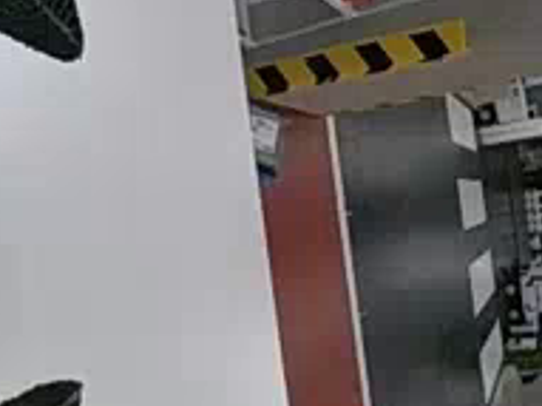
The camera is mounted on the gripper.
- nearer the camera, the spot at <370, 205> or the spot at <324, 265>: The spot at <324, 265>
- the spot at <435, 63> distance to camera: 6.9 ft
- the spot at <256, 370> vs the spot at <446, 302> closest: The spot at <256, 370>
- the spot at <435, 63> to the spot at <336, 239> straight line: 4.3 ft
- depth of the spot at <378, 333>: 11.6 ft
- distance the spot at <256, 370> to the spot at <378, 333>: 10.6 ft
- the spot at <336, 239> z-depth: 10.5 ft
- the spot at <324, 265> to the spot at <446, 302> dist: 8.7 ft
